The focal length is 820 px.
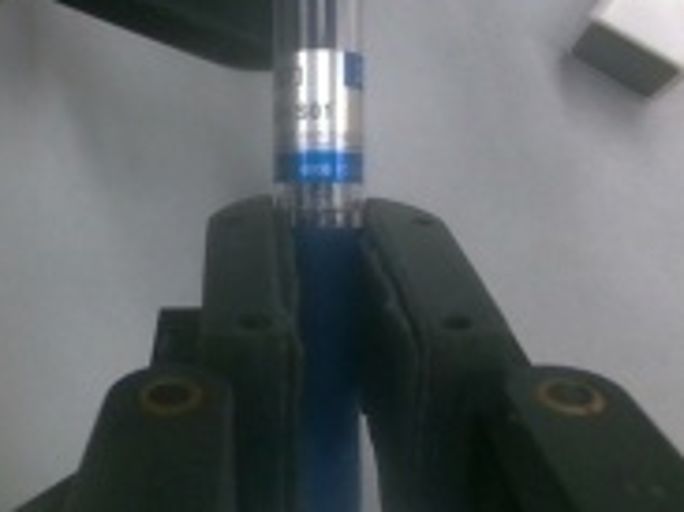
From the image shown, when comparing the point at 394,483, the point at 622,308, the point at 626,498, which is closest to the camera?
the point at 626,498

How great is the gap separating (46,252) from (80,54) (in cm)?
4.3

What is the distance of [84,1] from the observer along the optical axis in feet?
0.360

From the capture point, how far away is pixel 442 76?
16.3cm

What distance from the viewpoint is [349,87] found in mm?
85

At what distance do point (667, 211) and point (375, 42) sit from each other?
0.210 feet

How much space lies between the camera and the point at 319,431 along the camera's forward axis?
87 mm

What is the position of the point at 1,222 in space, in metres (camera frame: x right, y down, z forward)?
(-0.070, -0.007, 0.161)

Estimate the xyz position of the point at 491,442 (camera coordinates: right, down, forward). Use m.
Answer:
(0.012, 0.016, 0.071)

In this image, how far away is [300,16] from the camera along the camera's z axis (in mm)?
85

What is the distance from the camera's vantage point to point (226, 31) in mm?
110

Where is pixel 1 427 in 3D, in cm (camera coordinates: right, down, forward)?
(-6.7, 3.4, 15.6)

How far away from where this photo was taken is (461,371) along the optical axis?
7.2cm

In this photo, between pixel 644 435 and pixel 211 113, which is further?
pixel 211 113

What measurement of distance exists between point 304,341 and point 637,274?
9.2 centimetres

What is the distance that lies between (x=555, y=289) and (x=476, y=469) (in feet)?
0.293

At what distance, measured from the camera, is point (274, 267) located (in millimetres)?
82

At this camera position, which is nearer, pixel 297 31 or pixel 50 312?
pixel 297 31

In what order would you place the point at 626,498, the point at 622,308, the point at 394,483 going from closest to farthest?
1. the point at 626,498
2. the point at 394,483
3. the point at 622,308

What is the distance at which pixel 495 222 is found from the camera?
0.160 meters

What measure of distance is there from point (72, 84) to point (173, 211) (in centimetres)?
3.5

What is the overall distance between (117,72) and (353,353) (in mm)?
103
